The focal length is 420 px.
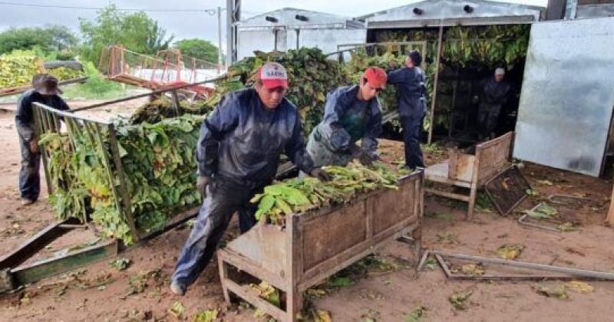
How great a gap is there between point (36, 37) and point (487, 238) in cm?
5495

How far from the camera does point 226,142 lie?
357 centimetres

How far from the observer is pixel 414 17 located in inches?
383

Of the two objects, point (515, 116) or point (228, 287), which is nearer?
point (228, 287)

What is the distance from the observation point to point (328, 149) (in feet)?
15.5

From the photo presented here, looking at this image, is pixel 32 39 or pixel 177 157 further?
pixel 32 39

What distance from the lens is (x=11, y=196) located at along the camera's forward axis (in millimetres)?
6680

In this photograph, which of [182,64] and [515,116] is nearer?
[515,116]

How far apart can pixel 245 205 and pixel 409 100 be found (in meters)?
3.94

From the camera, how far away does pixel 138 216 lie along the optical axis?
3.88 m

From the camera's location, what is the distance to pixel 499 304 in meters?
3.84

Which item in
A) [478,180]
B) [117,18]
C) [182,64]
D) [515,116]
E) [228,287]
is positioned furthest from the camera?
[117,18]

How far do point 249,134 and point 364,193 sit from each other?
106 cm

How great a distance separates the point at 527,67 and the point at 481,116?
2493 mm

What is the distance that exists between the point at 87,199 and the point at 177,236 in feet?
4.21

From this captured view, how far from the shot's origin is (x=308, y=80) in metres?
6.54

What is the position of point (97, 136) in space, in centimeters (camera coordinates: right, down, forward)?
(-175, -20, 353)

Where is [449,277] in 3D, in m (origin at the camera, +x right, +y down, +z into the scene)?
(1.44, 1.18, 4.26)

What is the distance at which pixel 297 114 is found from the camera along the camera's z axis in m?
3.75

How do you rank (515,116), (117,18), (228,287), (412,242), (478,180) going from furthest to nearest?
(117,18) > (515,116) > (478,180) > (412,242) > (228,287)

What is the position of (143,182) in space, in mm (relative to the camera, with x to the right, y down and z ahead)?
(-1543, 199, 3975)

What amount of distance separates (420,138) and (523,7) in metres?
4.02

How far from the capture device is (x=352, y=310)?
3.72m
